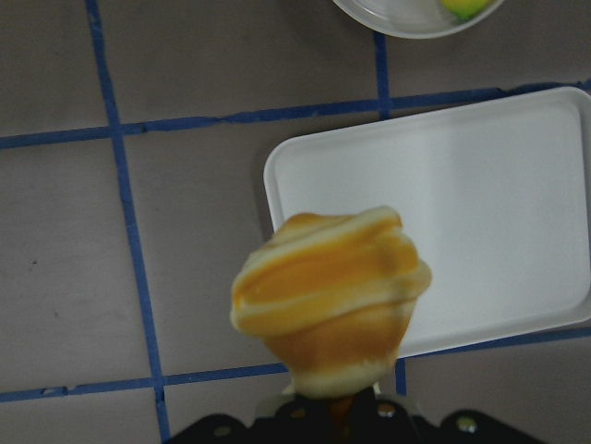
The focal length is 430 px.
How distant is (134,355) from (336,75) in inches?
12.62

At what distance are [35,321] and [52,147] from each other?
163 millimetres

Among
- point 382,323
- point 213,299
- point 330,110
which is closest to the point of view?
point 382,323

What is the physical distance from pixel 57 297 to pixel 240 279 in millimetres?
341

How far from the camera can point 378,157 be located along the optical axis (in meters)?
0.387

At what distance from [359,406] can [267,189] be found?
274 millimetres

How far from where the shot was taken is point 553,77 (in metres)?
0.383

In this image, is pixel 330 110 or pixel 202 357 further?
pixel 202 357

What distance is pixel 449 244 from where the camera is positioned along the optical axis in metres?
0.405

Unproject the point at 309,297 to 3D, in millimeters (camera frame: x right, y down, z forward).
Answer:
(3, 20, 114)

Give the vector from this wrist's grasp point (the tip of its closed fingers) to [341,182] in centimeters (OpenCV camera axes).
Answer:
(2.8, -9.3, 22.9)

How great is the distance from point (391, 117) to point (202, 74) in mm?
170

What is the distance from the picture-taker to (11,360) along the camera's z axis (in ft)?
1.333

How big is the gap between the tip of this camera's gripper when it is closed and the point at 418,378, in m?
0.306

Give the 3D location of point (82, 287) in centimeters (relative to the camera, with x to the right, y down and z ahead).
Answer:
(-19.9, 6.0, 39.7)

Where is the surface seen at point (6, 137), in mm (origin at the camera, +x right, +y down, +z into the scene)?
(-253, -74, 371)

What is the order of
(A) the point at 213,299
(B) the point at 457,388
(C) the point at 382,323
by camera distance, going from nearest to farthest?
(C) the point at 382,323 → (A) the point at 213,299 → (B) the point at 457,388

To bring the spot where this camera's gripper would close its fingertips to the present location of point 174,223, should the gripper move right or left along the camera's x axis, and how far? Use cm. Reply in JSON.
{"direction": "left", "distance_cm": 12.4}

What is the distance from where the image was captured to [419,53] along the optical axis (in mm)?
374

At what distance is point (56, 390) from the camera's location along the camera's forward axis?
16.27 inches

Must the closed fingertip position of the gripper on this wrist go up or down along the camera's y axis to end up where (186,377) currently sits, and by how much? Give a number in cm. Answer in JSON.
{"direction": "down", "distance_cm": 9.4}

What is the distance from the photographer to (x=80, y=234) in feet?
1.275

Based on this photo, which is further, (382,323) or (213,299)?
(213,299)

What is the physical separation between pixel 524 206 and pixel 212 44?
0.318 meters

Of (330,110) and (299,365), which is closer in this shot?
(299,365)

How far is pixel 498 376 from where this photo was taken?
0.431 meters

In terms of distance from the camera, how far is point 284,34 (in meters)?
0.367
